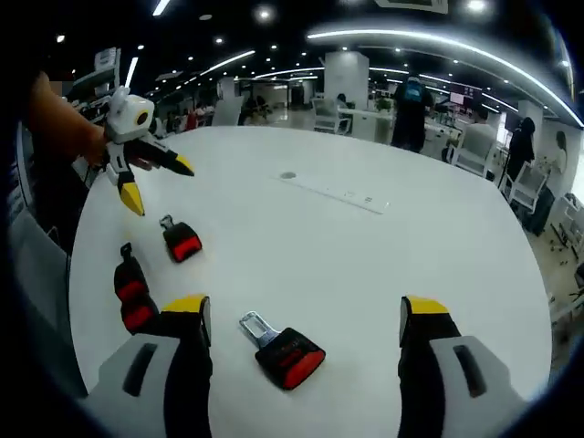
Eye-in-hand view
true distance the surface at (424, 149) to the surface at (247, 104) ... 216 inches
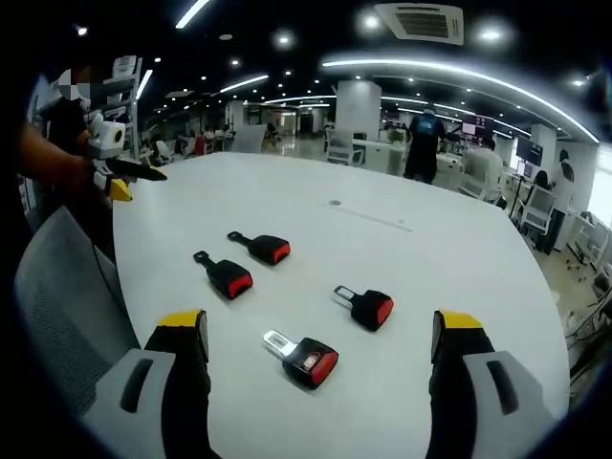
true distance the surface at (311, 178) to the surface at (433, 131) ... 84 inches
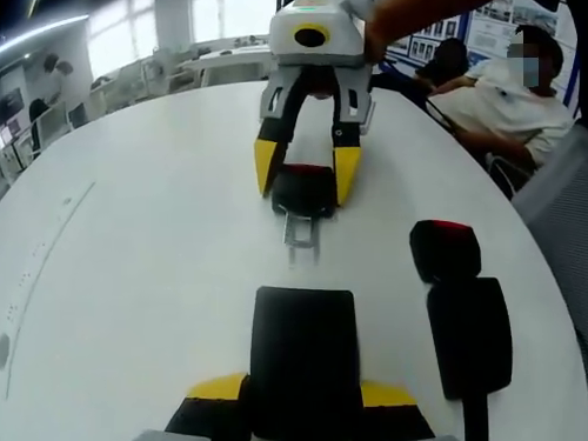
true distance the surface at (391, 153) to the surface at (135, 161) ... 13 inches
